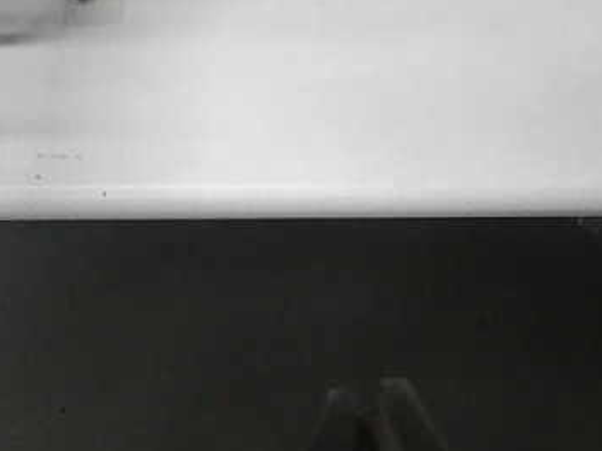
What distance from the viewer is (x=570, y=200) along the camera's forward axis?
380 mm

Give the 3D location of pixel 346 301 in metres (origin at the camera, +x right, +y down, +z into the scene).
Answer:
(0.062, 0.104, 1.150)

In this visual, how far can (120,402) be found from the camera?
1.119 m

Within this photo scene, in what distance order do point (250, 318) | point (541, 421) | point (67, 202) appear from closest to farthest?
point (67, 202)
point (541, 421)
point (250, 318)

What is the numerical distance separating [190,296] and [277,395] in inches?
7.27

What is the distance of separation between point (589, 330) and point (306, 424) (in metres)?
0.397

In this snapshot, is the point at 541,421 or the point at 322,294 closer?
the point at 541,421

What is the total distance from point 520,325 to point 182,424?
46.5 cm

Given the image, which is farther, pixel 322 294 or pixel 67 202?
pixel 322 294

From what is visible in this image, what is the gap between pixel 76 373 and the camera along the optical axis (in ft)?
3.737

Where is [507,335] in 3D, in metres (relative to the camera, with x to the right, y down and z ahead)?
(0.277, 0.148, 1.117)

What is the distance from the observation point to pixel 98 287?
3.883 ft

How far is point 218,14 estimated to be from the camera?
43.0 centimetres

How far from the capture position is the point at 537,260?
115.4 cm

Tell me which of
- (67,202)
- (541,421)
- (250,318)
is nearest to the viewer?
(67,202)

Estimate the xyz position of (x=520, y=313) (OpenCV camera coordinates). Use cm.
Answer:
(29.8, 12.0, 112.7)

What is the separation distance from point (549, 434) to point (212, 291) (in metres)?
0.485

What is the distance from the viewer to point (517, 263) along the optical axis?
1.153 m

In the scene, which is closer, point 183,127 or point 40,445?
point 183,127

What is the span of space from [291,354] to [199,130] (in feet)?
2.484

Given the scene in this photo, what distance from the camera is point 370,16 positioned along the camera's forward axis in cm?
42.4

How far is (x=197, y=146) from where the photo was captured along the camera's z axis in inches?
15.76

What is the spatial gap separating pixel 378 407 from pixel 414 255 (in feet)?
3.529
